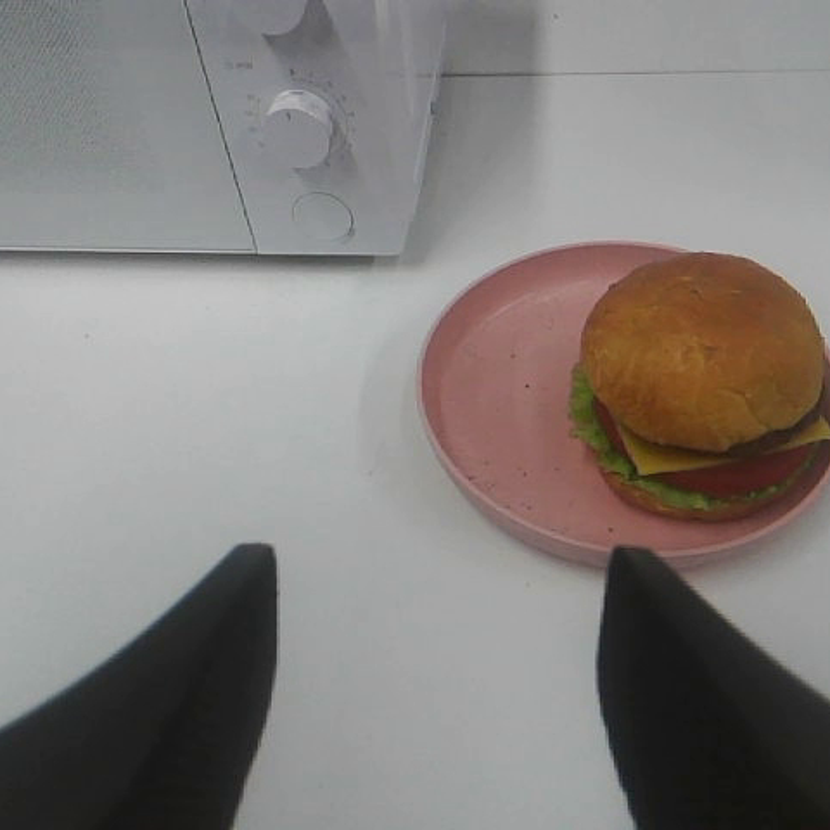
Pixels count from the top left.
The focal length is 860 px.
the burger at pixel (x=704, y=383) horizontal offset from tool tip - right: 11 cm
approach-axis distance from the gripper tips to the burger at pixel (x=704, y=383) - 21 cm
